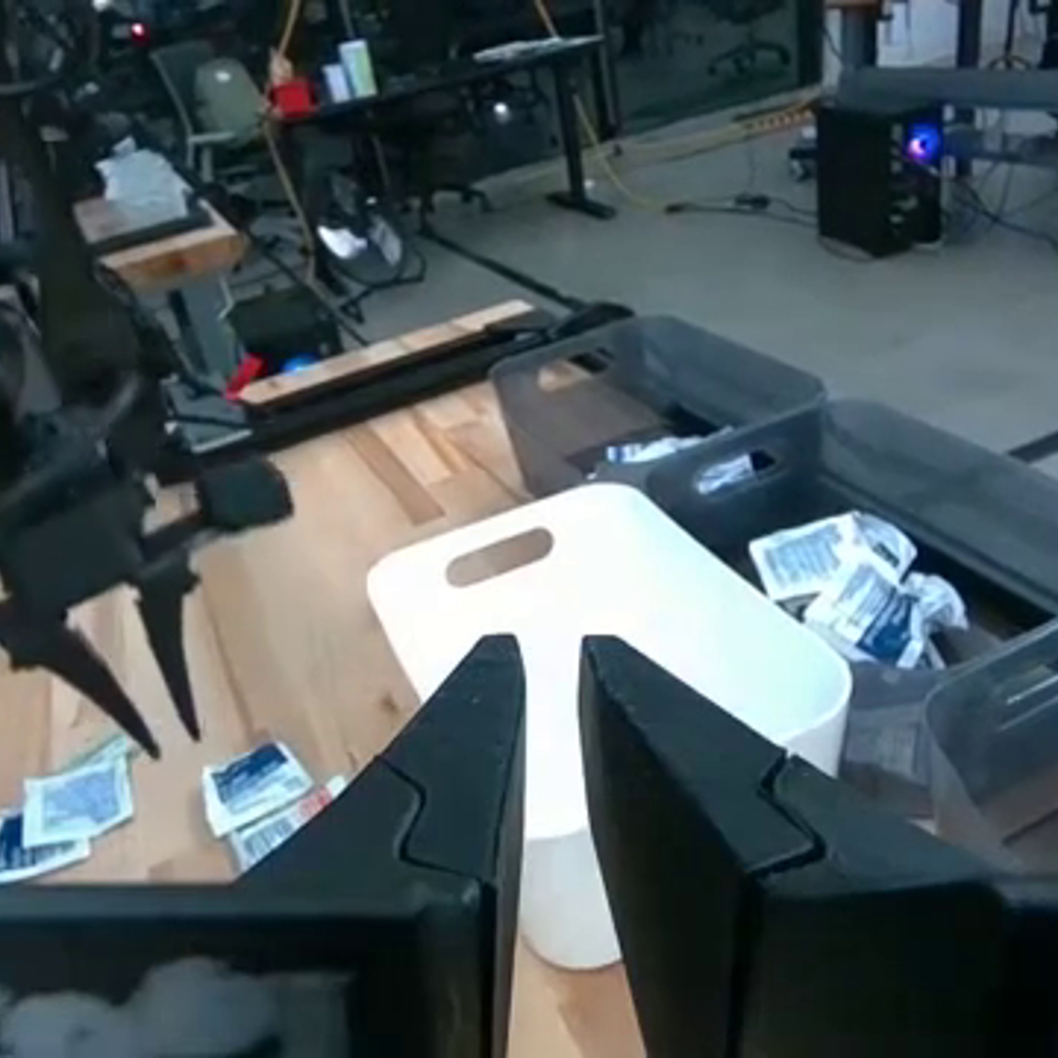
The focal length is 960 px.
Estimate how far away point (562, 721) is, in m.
0.438
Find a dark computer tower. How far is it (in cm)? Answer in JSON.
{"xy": [880, 142], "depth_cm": 302.2}
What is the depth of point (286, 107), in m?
3.751
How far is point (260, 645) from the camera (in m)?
0.552
